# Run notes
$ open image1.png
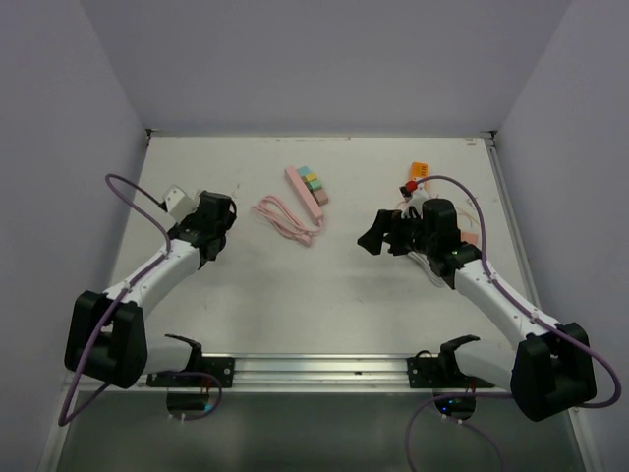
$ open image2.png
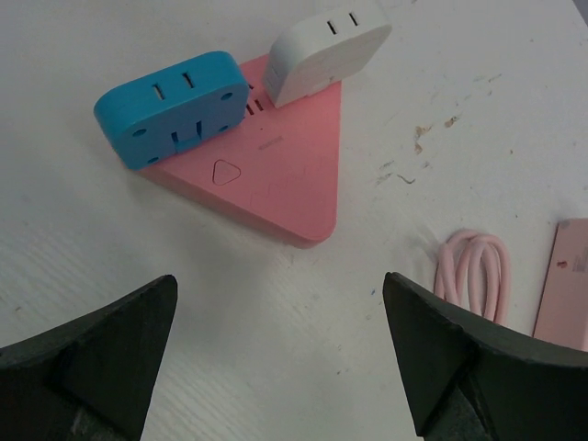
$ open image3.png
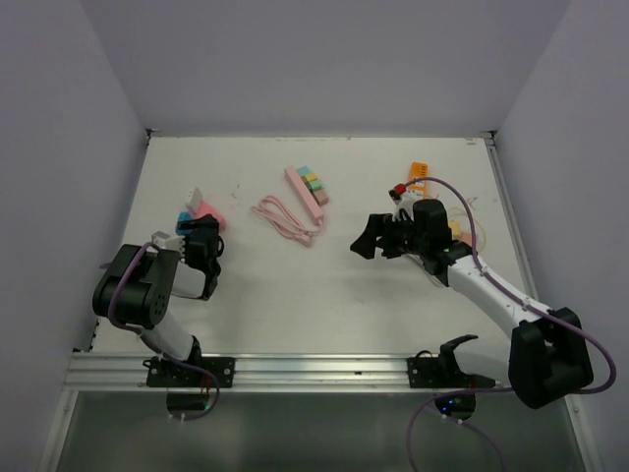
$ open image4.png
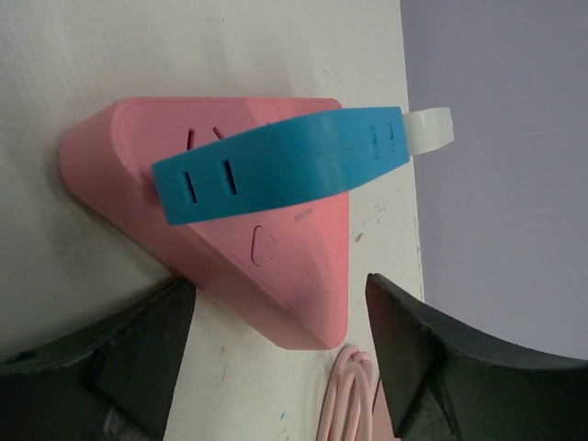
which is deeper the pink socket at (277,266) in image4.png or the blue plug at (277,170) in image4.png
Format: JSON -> {"value": "pink socket"}
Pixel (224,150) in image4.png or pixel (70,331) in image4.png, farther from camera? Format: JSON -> {"value": "pixel (70,331) in image4.png"}
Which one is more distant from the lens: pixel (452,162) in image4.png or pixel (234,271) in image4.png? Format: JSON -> {"value": "pixel (452,162) in image4.png"}
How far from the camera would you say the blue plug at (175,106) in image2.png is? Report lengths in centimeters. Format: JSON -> {"value_cm": 14.0}
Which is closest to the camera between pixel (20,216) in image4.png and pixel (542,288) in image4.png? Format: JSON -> {"value": "pixel (20,216) in image4.png"}
